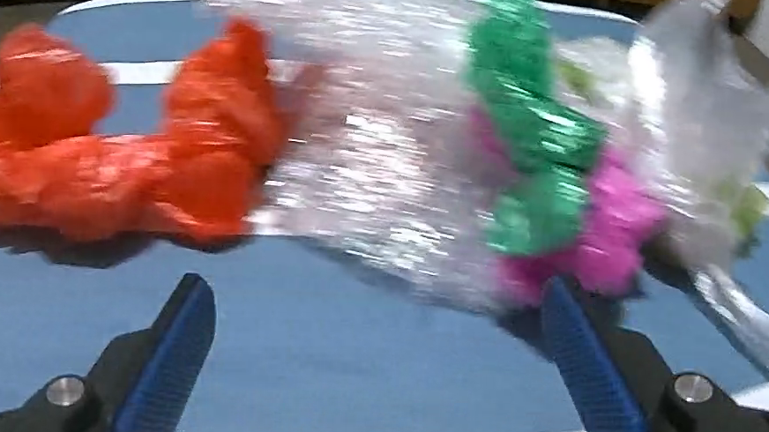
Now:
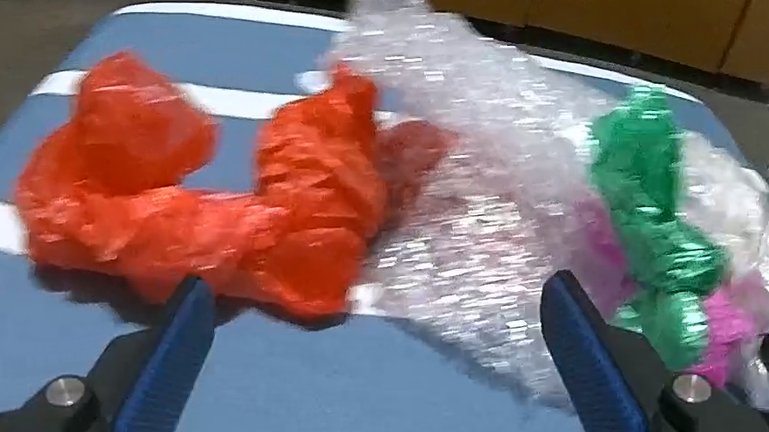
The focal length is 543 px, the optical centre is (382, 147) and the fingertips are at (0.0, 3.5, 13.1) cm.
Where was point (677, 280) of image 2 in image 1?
[548, 155]
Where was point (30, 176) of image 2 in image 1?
out of view
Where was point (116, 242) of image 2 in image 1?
[34, 187]
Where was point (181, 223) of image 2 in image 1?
[87, 164]
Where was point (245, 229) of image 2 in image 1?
[143, 163]
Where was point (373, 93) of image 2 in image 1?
[261, 38]
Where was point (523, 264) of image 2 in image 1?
[406, 168]
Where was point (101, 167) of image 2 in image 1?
[18, 126]
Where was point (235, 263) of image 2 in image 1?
[136, 194]
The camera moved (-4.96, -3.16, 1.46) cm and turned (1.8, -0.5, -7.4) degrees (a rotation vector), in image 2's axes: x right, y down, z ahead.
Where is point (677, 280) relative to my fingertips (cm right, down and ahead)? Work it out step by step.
Same point in image 1: (548, 155)
Lens distortion: too large to triangulate
Estimated depth ≈ 17.6 cm
Right of the camera ≈ 11.0 cm
Down from the camera ≈ 5.0 cm
Offset = (right, down, depth) - fingertips = (11.0, 5.0, 17.6) - (0.0, 3.5, 13.1) = (11.0, 1.5, 4.5) cm
Would closing now pinch that exact spot? no
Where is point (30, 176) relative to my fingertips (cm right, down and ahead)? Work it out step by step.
Same point in image 1: out of view, so can't triangulate
Estimated depth ≈ 18.7 cm
Right of the camera ≈ -14.3 cm
Down from the camera ≈ 1.2 cm
Offset = (right, down, depth) - fingertips = (-14.3, 1.2, 18.7) - (0.0, 3.5, 13.1) = (-14.3, -2.3, 5.6) cm
Would closing now pinch that exact spot? no
